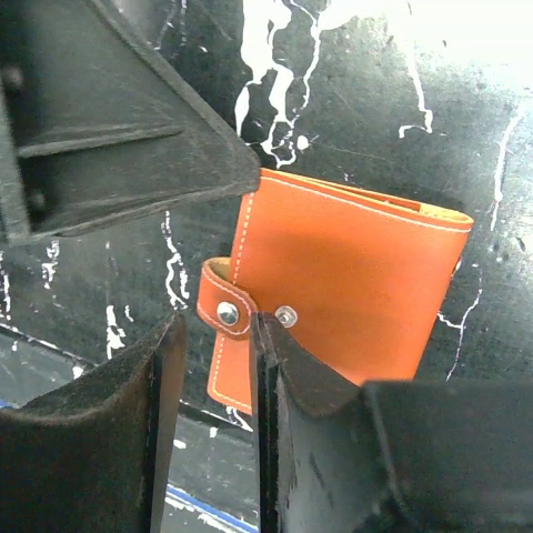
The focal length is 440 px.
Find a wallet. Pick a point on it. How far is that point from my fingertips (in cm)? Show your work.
Where the fingertips would meet: at (216, 320), depth ≈ 14.9 cm
Wallet: at (352, 265), depth ≈ 14.7 cm
Forward = object depth − fingertip depth = 14.7 − 14.9 = -0.2 cm
Right of the fingertips ≈ 4.6 cm
Down from the fingertips ≈ -1.8 cm
Distance = √(forward² + right² + down²) = √((-0.2)² + 4.6² + (-1.8)²) = 4.9 cm
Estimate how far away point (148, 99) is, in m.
0.12
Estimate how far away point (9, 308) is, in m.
0.27
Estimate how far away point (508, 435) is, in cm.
3.2
